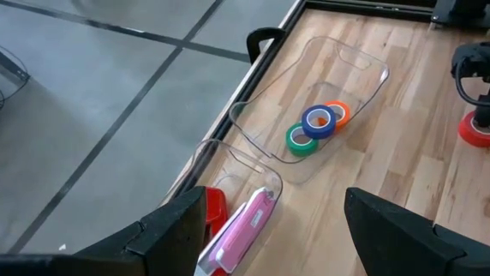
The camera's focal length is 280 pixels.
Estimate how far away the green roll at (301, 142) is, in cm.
54.3
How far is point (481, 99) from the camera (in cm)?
39.7
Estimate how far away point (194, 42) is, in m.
2.235
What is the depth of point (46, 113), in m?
2.193
